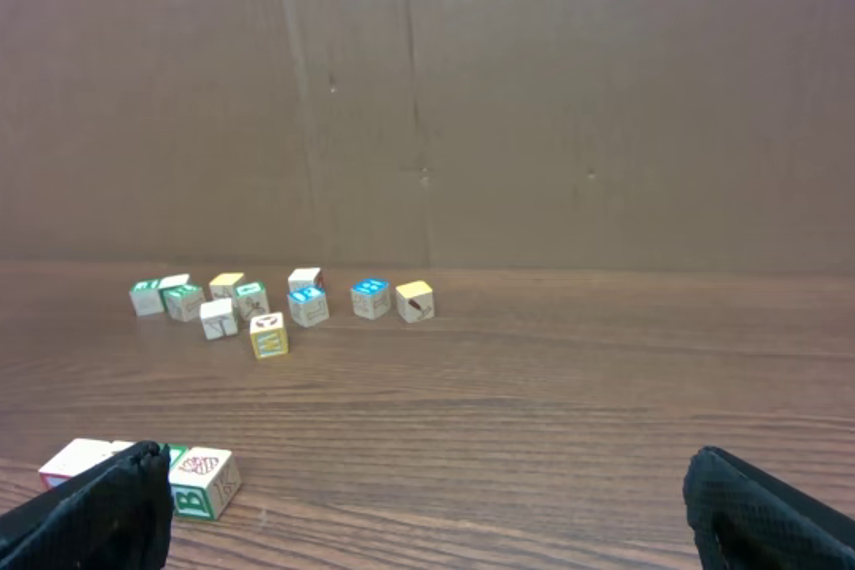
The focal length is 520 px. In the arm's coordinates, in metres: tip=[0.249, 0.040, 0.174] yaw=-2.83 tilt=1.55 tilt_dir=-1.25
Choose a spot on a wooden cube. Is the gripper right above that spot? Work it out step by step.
Wooden cube: at (266, 331)
Where the gripper would land: below the picture
Offset right in the picture ≈ -0.177 m
Offset up in the picture ≈ 0.338 m
Picture right, in the arm's axes = (cos(yaw), sin(yaw)) = (cos(-2.83), sin(-2.83)) = (-0.952, -0.307)
Picture up, in the arm's axes = (-sin(yaw), cos(yaw)) = (0.307, -0.952)
Move = offset right × picture right + offset up × picture up = -0.177 × (-0.952, -0.307) + 0.338 × (0.307, -0.952) = (0.272, -0.267) m
Target = tip + move = (0.249, 0.040) + (0.272, -0.267) = (0.521, -0.227) m
Length of the move = √(0.272² + (-0.267)²) = 0.381 m
Lined up (within 0.02 m)? 0.381 ≥ 0.02, so no
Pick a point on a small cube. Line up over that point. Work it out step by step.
Small cube: at (203, 475)
Where the gripper would land: below the picture
Offset right in the picture ≈ -0.158 m
Offset up in the picture ≈ 0.160 m
Picture right, in the arm's axes = (cos(yaw), sin(yaw)) = (cos(-2.83), sin(-2.83)) = (-0.952, -0.307)
Picture up, in the arm's axes = (-sin(yaw), cos(yaw)) = (0.307, -0.952)
Move = offset right × picture right + offset up × picture up = -0.158 × (-0.952, -0.307) + 0.160 × (0.307, -0.952) = (0.200, -0.104) m
Target = tip + move = (0.249, 0.040) + (0.200, -0.104) = (0.449, -0.064) m
Length of the move = √(0.200² + (-0.104)²) = 0.225 m
Lined up to begin with (within 0.02 m)? 0.225 ≥ 0.02, so no
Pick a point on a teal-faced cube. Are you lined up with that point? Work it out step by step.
Teal-faced cube: at (369, 293)
Where the gripper would land: below the picture
Offset right in the picture ≈ -0.089 m
Offset up in the picture ≈ 0.404 m
Picture right, in the arm's axes = (cos(yaw), sin(yaw)) = (cos(-2.83), sin(-2.83)) = (-0.952, -0.307)
Picture up, in the arm's axes = (-sin(yaw), cos(yaw)) = (0.307, -0.952)
Move = offset right × picture right + offset up × picture up = -0.089 × (-0.952, -0.307) + 0.404 × (0.307, -0.952) = (0.209, -0.357) m
Target = tip + move = (0.249, 0.040) + (0.209, -0.357) = (0.458, -0.317) m
Length of the move = √(0.209² + (-0.357)²) = 0.414 m
Lined up (within 0.02 m)? 0.414 ≥ 0.02, so no
